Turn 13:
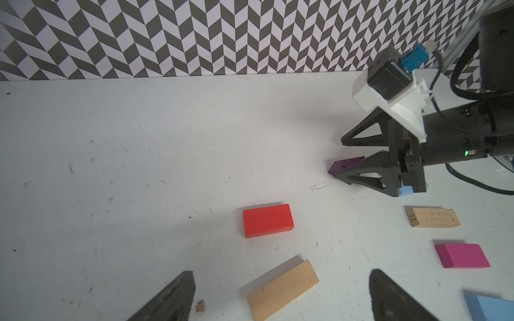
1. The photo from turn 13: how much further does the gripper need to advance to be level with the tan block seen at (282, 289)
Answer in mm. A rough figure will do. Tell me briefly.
51mm from the fingertips.
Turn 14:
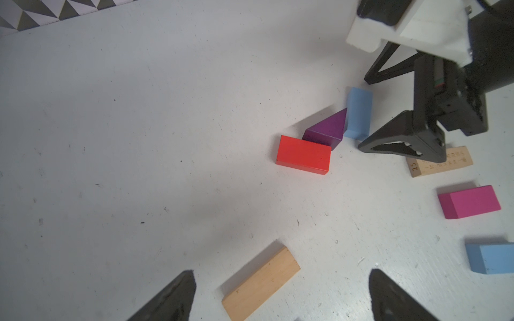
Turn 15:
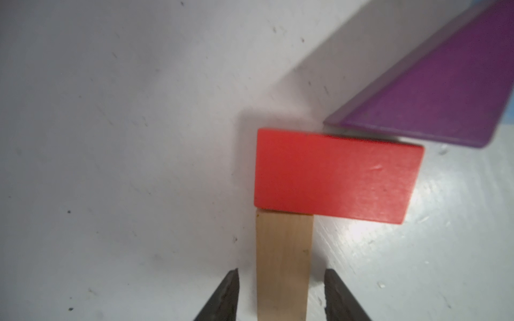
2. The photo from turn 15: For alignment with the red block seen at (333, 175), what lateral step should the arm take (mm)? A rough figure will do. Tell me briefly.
25mm to the right, more or less.
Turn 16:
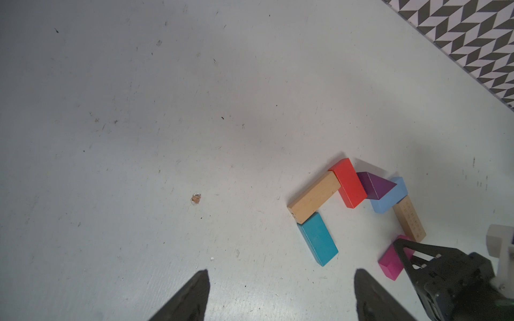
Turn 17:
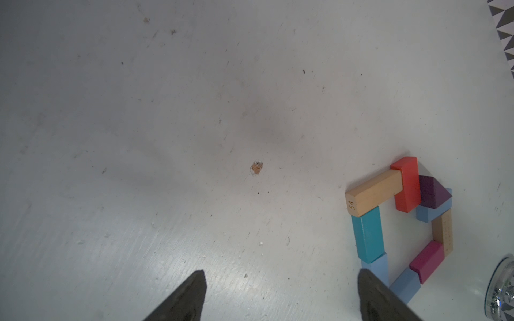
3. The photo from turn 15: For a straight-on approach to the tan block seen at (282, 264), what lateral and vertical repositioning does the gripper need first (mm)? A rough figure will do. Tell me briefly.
Jog 7mm to the right and 14mm up.
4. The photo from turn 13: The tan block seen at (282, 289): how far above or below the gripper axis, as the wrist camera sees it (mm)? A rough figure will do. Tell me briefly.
Should be 101mm down.
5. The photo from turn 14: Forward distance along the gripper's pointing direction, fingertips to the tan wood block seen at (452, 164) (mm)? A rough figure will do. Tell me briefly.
Approximately 137mm.
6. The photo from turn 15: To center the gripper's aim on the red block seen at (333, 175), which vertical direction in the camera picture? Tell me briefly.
The gripper should go up.
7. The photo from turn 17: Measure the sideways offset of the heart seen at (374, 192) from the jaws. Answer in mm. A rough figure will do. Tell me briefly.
Around 121mm to the right.
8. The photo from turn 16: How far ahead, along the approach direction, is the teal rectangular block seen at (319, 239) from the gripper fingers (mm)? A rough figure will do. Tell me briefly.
105mm or so.
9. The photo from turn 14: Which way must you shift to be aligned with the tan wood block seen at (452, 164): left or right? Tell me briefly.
Pretty sure it's right.
